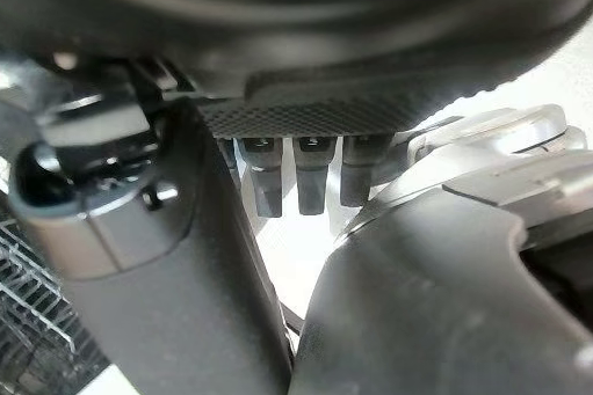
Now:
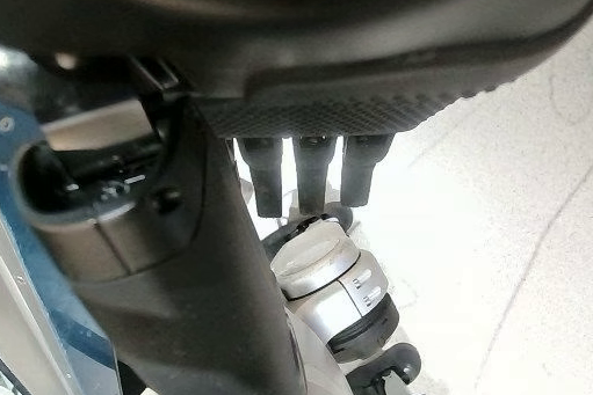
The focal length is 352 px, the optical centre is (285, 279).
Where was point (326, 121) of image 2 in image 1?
on the gripper
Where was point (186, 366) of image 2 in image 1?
on the gripper
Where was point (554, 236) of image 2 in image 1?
out of view
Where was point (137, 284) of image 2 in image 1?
on the gripper
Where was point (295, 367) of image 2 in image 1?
moved
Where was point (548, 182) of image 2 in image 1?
out of view
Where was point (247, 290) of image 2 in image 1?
on the gripper
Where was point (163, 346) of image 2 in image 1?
on the gripper
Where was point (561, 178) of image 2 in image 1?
out of view
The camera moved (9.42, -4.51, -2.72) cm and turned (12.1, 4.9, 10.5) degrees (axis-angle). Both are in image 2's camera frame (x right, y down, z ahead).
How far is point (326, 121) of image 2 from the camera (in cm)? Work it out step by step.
In image 1: it moves with the camera, so can't triangulate
Estimated depth ≈ 6.6 cm
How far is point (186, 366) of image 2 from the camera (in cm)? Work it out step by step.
In image 1: it moves with the camera, so can't triangulate
Estimated depth ≈ 6.9 cm
